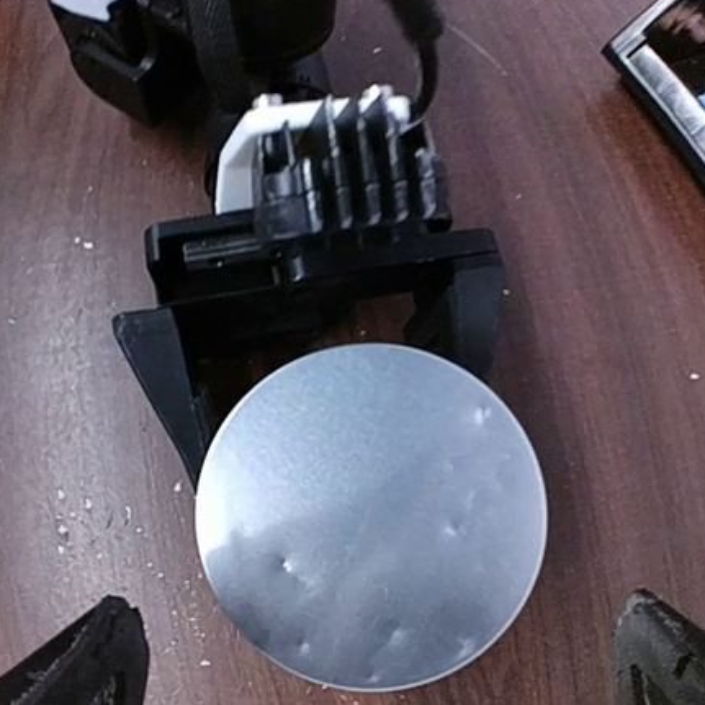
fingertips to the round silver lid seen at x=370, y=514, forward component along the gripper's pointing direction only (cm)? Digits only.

3.2

